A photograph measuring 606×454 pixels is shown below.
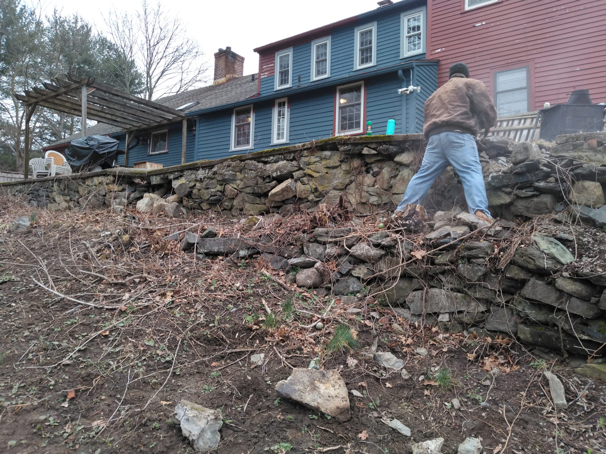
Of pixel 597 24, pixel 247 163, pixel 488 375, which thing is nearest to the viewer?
pixel 488 375

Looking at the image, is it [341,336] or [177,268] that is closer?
[341,336]

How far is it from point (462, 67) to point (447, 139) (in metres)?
1.02

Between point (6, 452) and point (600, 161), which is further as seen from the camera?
point (600, 161)

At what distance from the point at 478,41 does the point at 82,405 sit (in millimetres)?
12308

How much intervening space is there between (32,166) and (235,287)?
945cm

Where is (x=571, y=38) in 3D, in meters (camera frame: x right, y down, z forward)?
(6.78, -4.75, 9.27)

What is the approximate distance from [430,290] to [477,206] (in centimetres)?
105

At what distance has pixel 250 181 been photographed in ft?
19.6

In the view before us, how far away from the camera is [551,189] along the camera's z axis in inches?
144

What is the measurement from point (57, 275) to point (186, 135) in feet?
34.7

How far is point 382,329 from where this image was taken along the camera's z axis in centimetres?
341

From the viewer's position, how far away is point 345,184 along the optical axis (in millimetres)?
5227

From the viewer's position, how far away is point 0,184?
10.4 meters

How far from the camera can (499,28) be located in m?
10.3

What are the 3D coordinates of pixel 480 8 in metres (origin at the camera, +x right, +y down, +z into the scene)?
(5.11, -6.32, 10.59)

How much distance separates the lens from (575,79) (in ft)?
30.1

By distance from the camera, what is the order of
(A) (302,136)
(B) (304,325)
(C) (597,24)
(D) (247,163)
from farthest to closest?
(A) (302,136) → (C) (597,24) → (D) (247,163) → (B) (304,325)

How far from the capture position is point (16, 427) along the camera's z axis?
7.34 ft

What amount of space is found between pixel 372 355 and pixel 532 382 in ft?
3.79

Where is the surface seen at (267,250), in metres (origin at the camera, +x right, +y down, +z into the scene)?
(-0.44, 0.29, 4.53)

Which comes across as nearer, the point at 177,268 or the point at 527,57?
the point at 177,268

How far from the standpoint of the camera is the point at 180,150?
1537cm
